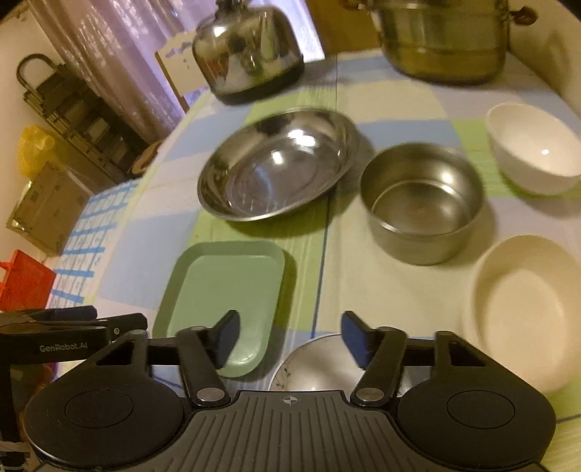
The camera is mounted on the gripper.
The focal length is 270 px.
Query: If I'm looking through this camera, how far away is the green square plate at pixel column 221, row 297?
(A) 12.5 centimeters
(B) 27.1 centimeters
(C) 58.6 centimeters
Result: B
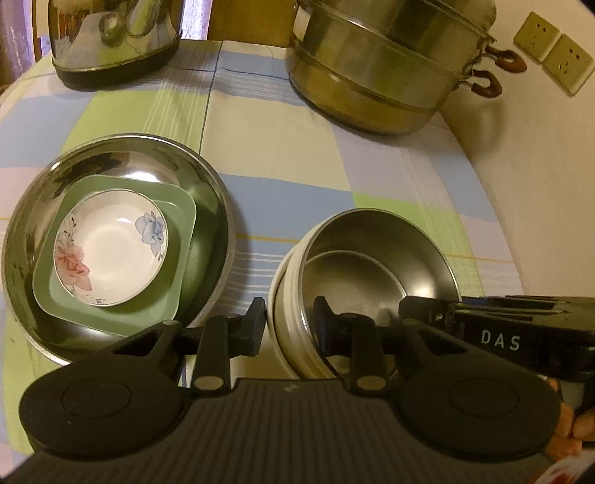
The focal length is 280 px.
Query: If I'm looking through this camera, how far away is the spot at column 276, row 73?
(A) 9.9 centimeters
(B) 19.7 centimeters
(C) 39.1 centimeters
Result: C
